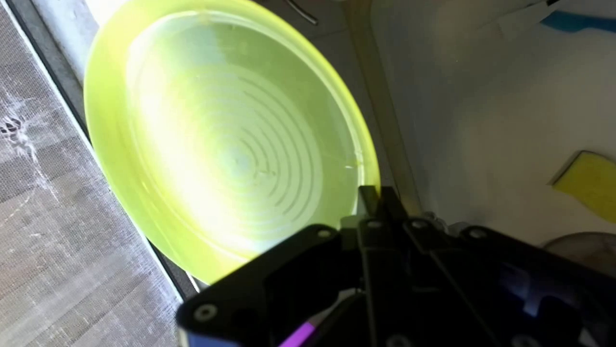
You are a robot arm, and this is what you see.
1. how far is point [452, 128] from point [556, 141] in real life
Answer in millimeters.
I'd say 150 mm.
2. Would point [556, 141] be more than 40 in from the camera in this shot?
No.
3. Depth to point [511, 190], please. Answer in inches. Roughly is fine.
Roughly 23 in.
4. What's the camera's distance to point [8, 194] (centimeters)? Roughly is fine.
Depth: 27 cm.
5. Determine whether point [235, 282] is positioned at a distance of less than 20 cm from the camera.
Yes.
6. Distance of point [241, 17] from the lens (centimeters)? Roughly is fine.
It's about 15 cm away.
